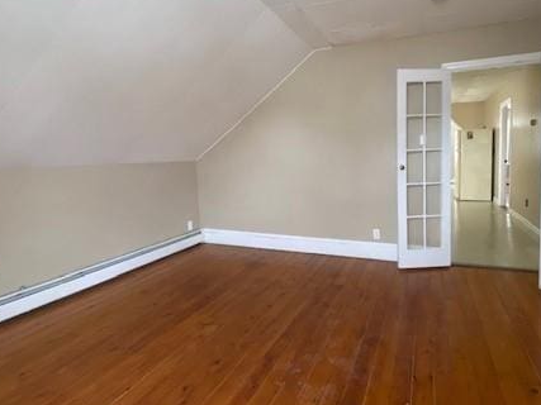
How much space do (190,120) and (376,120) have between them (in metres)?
2.06

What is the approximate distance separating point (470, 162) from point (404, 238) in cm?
515

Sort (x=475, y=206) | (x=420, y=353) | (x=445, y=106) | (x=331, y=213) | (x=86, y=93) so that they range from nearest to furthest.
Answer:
(x=420, y=353) → (x=86, y=93) → (x=445, y=106) → (x=331, y=213) → (x=475, y=206)

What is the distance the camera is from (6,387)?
82.8 inches

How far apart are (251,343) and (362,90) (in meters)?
2.74

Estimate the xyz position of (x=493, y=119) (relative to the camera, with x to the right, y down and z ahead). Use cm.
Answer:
(502, -187, 672)

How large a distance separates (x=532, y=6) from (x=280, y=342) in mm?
3414

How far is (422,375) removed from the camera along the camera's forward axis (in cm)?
185

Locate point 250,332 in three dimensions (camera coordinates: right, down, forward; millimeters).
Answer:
(-122, 903, 2458)

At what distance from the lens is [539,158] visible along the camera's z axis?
3.97 m

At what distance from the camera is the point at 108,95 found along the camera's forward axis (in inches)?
103

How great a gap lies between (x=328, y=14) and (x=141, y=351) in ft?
9.74

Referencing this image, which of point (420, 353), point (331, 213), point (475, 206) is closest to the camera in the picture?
point (420, 353)

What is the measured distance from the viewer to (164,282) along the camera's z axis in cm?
347

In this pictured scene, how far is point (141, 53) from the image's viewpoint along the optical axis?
2409mm

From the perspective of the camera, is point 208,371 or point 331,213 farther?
point 331,213

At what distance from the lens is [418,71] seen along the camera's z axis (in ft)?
10.1

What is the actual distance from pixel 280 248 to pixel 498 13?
11.1 feet

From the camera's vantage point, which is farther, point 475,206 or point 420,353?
point 475,206

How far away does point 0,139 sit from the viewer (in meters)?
2.46

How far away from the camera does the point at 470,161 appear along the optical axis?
7137 mm

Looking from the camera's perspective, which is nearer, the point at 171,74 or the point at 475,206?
the point at 171,74

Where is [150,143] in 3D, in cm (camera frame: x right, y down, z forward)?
(-124, -65, 359)
